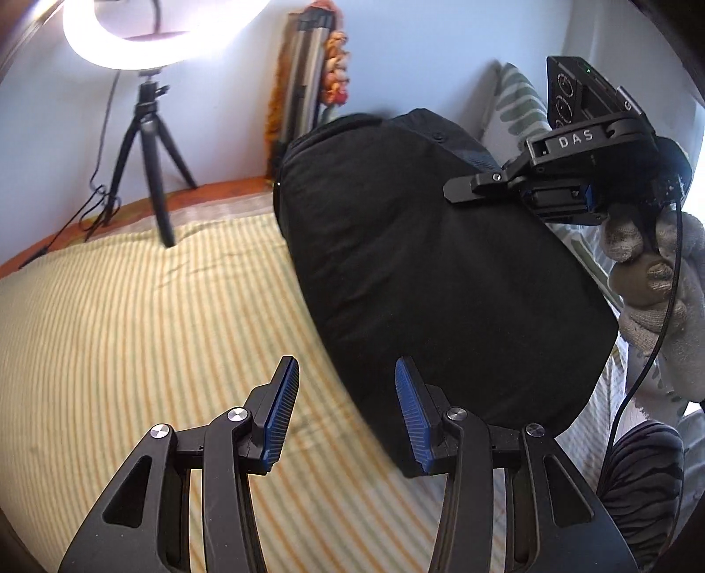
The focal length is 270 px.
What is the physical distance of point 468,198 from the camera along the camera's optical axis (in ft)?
0.51

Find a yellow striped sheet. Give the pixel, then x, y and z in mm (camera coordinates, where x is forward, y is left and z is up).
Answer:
(132, 335), at (161, 169, -34)

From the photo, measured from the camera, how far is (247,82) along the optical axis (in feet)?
0.97

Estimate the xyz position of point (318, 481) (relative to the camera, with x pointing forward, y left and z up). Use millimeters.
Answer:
(131, 17, -112)

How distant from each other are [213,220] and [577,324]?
0.36 metres

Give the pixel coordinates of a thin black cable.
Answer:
[661, 335]

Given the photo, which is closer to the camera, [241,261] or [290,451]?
[290,451]

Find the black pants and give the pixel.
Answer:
[423,273]

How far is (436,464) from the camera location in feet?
0.20

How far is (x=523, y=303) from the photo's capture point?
134mm

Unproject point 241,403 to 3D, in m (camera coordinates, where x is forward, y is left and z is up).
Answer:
(0.153, 0.068, -0.072)

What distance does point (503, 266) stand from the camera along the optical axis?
0.467 ft

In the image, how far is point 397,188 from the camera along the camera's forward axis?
0.17 meters

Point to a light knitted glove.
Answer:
[652,282]

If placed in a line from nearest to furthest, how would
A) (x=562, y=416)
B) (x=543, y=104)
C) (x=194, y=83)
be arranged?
(x=562, y=416) < (x=194, y=83) < (x=543, y=104)

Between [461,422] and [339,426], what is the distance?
111mm

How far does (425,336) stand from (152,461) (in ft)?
0.47

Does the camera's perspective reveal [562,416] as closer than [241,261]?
Yes

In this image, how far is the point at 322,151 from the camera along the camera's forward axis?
7.63 inches

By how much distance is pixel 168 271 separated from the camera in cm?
22.1

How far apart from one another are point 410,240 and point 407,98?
1.605 ft
